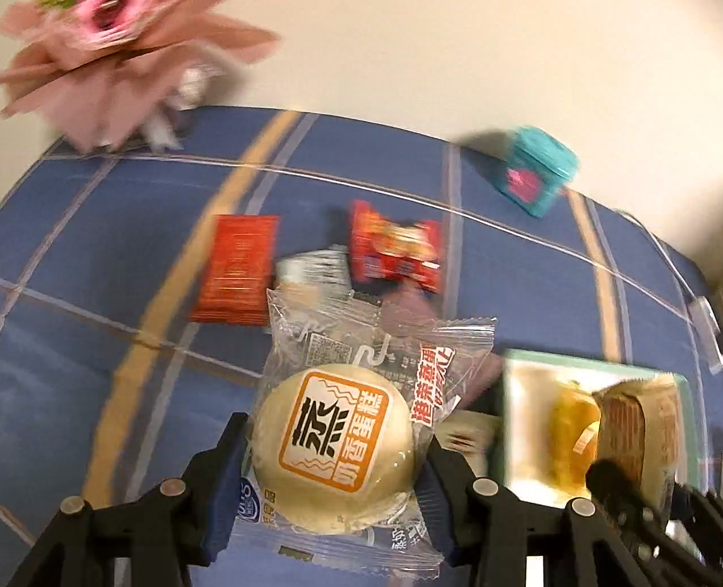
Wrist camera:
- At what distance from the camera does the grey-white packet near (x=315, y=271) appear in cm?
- 26.7 cm
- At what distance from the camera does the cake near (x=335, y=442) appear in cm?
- 8.7 cm
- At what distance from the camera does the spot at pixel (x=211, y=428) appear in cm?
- 21.2 cm
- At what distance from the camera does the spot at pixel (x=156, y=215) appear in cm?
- 31.0 cm
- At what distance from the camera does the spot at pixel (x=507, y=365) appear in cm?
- 24.2 cm
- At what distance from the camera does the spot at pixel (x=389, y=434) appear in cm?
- 9.1 cm
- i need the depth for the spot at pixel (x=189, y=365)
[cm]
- 23.4 cm
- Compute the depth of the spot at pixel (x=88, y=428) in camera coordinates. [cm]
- 19.0 cm
